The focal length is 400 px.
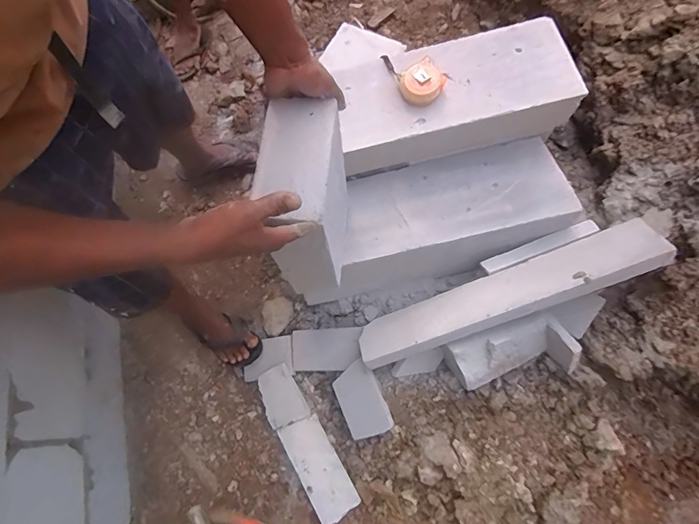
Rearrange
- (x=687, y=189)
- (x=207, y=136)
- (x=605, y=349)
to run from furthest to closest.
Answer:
(x=207, y=136), (x=605, y=349), (x=687, y=189)

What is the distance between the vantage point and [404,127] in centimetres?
81.7

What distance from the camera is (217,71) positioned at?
1470 millimetres

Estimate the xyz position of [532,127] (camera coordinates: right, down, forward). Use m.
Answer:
(0.402, -0.299, 0.934)

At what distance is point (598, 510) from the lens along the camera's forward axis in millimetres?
990

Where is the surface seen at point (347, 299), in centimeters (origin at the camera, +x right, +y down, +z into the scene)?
(-0.8, 9.3, 101.2)

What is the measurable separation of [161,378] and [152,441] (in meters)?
0.156

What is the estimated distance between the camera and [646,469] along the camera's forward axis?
1.013 metres

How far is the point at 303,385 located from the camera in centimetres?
103.4

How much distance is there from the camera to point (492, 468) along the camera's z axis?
0.937m

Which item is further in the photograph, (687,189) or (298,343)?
(298,343)

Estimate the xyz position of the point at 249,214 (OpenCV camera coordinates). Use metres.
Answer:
(-0.105, -0.050, 0.408)

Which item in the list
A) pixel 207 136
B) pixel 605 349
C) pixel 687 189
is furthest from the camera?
pixel 207 136

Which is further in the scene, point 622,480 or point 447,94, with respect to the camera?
point 622,480

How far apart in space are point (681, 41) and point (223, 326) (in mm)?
1145

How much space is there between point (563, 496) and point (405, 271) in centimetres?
59.8

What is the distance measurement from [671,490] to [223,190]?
1.414 m

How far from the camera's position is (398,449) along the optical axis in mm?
932

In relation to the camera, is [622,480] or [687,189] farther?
[622,480]

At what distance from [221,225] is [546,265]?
2.381 feet

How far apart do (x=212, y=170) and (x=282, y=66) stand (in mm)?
728

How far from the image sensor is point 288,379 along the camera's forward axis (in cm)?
100.5

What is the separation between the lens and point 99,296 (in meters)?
0.629
